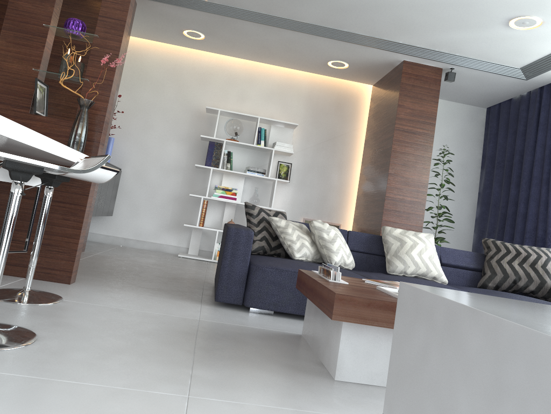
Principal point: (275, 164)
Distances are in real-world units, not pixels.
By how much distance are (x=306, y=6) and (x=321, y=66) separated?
1551mm

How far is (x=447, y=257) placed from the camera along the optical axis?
407cm

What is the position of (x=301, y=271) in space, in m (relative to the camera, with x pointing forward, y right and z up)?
(2.50, 0.13, -0.56)

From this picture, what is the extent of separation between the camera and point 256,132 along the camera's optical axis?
5.79 m

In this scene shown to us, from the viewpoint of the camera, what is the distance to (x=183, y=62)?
20.0ft

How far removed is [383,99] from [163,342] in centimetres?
436

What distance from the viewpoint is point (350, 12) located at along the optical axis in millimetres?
4329

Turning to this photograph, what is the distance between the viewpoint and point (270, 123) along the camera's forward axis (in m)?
6.05

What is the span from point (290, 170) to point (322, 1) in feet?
7.99

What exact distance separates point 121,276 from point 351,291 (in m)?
2.13

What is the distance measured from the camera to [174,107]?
6.01 m

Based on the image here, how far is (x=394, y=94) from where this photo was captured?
210 inches

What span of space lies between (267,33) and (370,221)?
2371mm

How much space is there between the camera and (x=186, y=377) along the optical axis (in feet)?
5.28

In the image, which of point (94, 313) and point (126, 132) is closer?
point (94, 313)

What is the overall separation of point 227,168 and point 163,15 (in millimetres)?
1895

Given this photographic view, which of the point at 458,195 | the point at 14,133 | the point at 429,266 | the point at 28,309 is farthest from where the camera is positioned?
the point at 458,195

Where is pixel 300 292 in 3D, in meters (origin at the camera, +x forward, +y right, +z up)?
(2.94, 0.15, -0.79)

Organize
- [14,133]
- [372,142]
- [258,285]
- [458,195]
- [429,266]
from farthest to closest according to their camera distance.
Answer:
1. [458,195]
2. [372,142]
3. [429,266]
4. [258,285]
5. [14,133]

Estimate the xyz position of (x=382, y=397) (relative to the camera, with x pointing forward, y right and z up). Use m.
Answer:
(1.75, 0.40, -0.85)

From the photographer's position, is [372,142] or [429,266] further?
[372,142]

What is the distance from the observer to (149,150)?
19.4 feet

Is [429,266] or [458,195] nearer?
[429,266]
